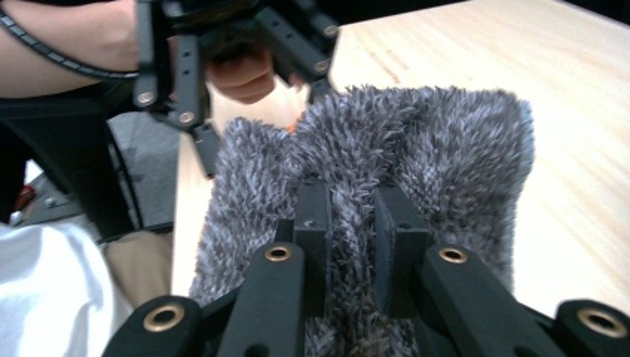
Between pixel (300, 107) and the fuzzy grey cloth near (415, 149), the one more in the foreground is the fuzzy grey cloth near (415, 149).
The z-distance from the camera to pixel (436, 162) is 94 mm.
The estimated depth of pixel (146, 31) from the camera is 159 mm.
Looking through the camera, pixel (168, 36) is about 173 mm away.
